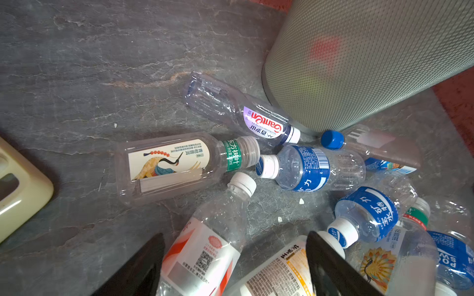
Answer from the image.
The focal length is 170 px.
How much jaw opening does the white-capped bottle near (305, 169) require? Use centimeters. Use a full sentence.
The real width of the white-capped bottle near (305, 169) is roughly 5.7 centimeters.

